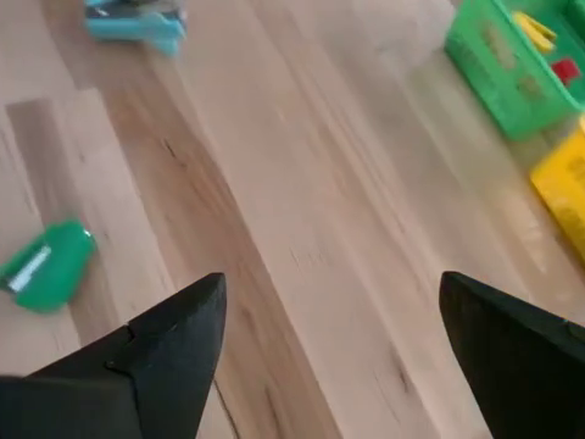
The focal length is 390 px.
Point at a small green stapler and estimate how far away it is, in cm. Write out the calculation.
Location: (43, 265)
Edges: (28, 243), (72, 296)
Apparent span = √((72 - 28)² + (296 - 243)²) = 69 px
Physical span ≈ 2.8 cm
Distance from the camera = focal length · physical span / apparent span = 390 · 2.8 / 69 = 15.8 cm
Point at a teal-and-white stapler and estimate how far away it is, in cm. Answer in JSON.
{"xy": [137, 22], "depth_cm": 21.5}
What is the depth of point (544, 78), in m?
0.220
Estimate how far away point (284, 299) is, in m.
0.196
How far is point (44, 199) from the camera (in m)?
0.186
